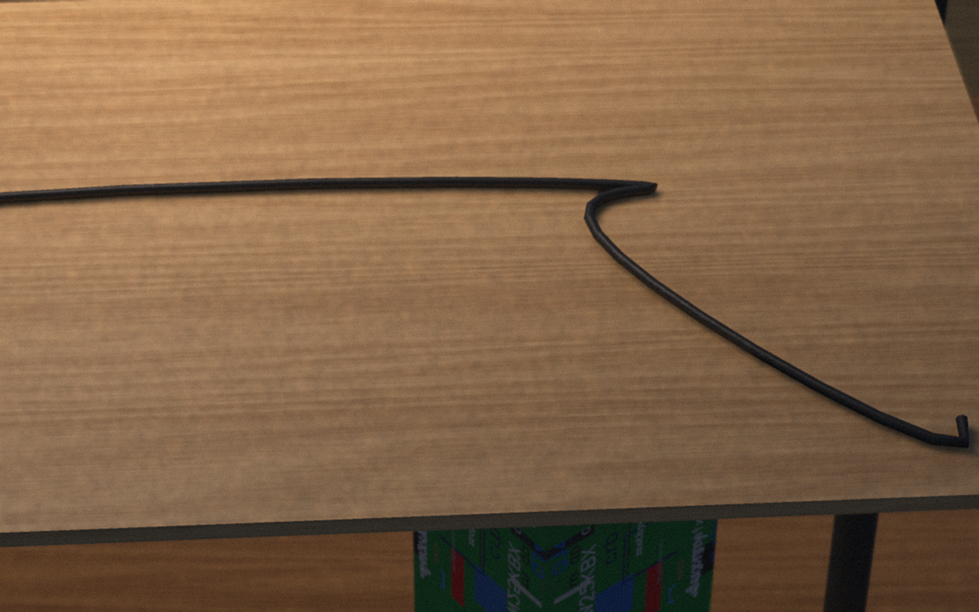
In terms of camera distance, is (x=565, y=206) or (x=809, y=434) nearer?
(x=809, y=434)

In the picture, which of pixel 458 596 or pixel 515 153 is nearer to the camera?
pixel 515 153

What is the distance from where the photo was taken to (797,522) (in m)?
1.08

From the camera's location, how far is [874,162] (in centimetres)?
76.6

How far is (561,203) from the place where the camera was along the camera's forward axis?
2.460 ft

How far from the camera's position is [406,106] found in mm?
787

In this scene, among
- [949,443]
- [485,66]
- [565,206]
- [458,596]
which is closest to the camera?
[949,443]

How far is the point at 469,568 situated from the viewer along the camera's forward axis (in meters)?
0.86

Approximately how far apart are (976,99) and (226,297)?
0.69 metres

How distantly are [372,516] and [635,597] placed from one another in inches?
9.19

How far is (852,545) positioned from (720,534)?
9.4 centimetres

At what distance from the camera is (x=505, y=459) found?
0.67m

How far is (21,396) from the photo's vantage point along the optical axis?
683 mm

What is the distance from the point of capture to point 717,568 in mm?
1063

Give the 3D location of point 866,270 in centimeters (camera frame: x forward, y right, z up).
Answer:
(72.6, 10.4, 1.0)

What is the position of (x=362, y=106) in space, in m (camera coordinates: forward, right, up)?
(0.787, -0.038, 0.060)

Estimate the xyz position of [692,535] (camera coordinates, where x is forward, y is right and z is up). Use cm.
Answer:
(86.8, 6.7, -7.6)

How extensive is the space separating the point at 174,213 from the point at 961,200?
224 mm

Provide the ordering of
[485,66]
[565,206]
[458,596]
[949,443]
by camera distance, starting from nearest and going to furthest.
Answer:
1. [949,443]
2. [565,206]
3. [485,66]
4. [458,596]

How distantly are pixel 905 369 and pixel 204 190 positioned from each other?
0.21m

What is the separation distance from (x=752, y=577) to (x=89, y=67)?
1.275ft

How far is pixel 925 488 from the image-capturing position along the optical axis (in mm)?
658

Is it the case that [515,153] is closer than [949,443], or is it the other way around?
[949,443]
